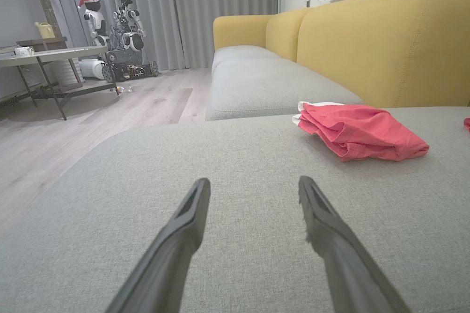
> closer to camera: the grey fabric cushion at pixel [445, 211] or the yellow upholstered backrest at pixel [397, 43]?
The grey fabric cushion.
> How long is the red cloth garment at pixel [359, 131] from one end to the other? Answer in centimeters.
17.3 cm.
> Measure the grey fabric cushion at pixel [445, 211] to the red cloth garment at pixel [359, 131], straight line. Answer in centimeters.
14.1 cm.
